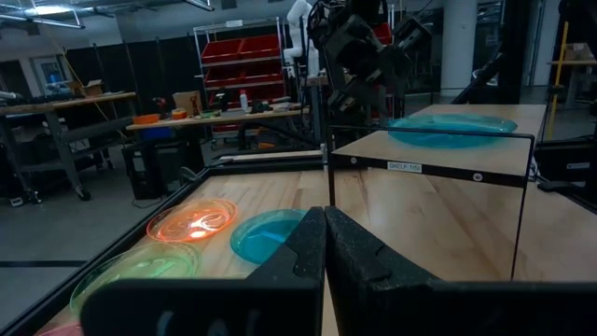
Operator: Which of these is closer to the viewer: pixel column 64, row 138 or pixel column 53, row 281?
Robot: Pixel column 53, row 281.
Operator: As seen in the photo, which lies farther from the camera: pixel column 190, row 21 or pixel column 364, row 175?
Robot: Pixel column 190, row 21.
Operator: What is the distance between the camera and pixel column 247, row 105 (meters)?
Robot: 3.03 m.
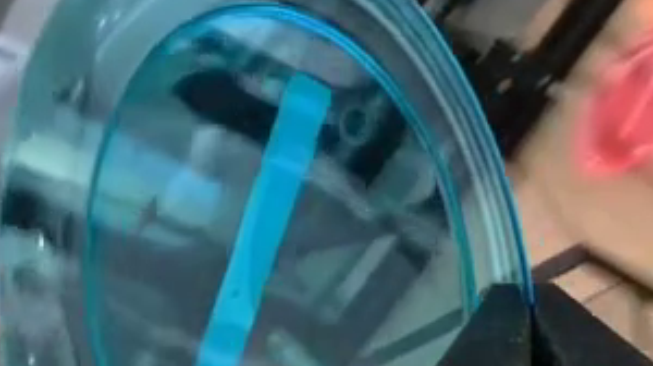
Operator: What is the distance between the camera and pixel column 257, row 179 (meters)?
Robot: 0.16 m.
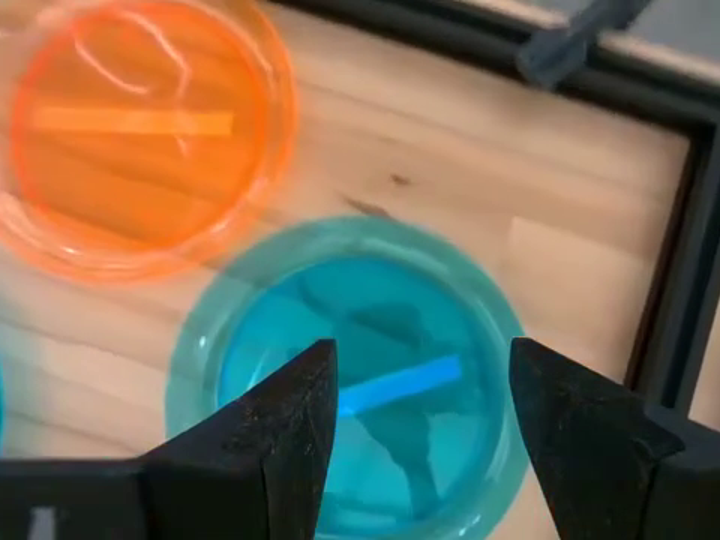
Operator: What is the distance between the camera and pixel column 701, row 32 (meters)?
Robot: 0.23 m.
